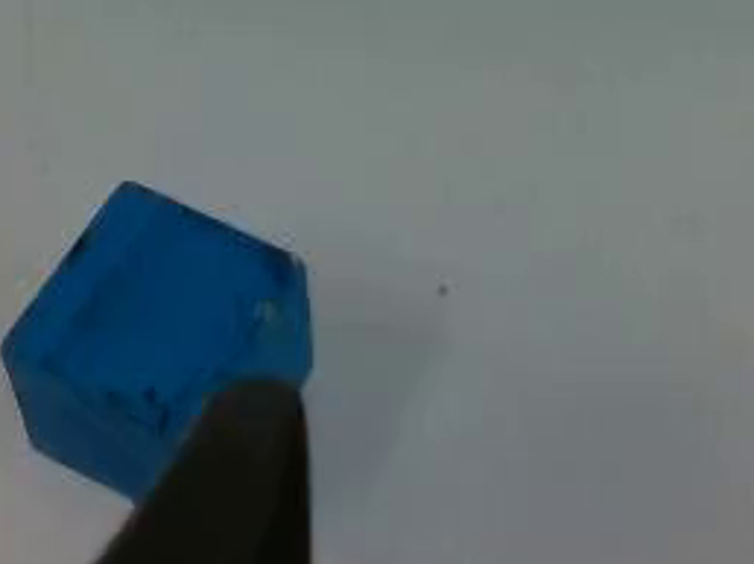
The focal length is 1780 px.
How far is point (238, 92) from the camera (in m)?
0.483
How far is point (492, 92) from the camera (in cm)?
48.1
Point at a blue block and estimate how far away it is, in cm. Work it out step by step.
Location: (165, 305)
Opposite edges: (74, 467), (246, 235)
Size in the image = √((246 − 74)² + (467 − 235)²) = 289 px
Actual size ≈ 6.7 cm
Distance from the camera = focal length × actual size / size in the image = 1780 × 6.7 / 289 = 41.3 cm
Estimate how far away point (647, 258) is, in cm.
44.6
